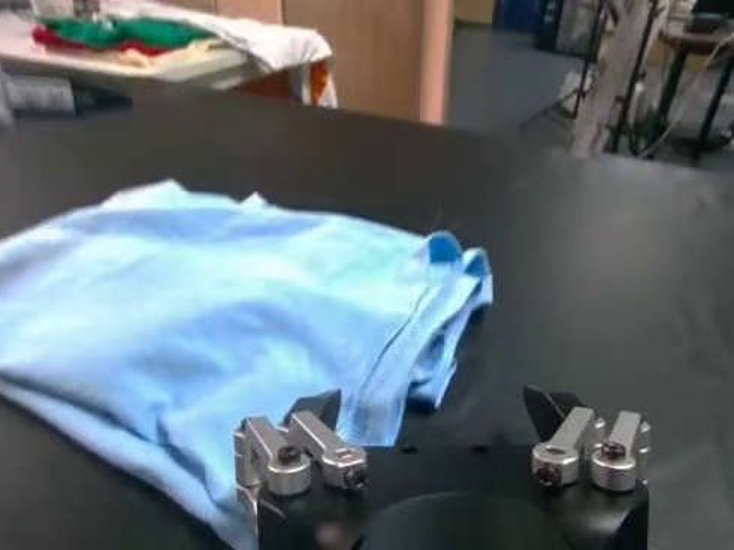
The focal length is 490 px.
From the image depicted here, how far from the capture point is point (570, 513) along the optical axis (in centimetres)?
13.1

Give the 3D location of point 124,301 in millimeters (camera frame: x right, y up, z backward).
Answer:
(-129, -14, -274)

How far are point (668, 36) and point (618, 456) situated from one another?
218.2cm

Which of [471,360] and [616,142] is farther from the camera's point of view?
[616,142]

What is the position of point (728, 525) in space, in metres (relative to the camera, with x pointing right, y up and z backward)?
(0.154, -0.106, -0.192)

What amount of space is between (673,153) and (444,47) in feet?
7.135

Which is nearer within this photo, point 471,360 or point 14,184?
point 471,360

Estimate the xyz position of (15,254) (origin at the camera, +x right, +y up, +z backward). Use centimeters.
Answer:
(-20.7, 1.2, -30.9)

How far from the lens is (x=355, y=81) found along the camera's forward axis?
191.6 centimetres

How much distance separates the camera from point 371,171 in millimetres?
495

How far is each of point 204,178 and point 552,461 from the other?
42.3 centimetres

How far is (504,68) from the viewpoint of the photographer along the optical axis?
4.593 metres

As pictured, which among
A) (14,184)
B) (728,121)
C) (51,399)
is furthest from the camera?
(728,121)

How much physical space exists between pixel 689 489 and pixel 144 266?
0.306 meters

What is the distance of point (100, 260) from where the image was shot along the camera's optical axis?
307 mm

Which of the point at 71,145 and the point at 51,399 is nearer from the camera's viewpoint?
the point at 51,399

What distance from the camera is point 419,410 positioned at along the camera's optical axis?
0.808ft

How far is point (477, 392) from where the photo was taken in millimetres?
257

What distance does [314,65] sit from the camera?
126.2 cm

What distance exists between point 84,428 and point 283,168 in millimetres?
326

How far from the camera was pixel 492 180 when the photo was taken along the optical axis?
18.90 inches

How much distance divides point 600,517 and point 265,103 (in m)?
0.659

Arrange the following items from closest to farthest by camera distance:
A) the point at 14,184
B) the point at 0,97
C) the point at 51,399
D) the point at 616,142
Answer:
the point at 0,97, the point at 51,399, the point at 14,184, the point at 616,142
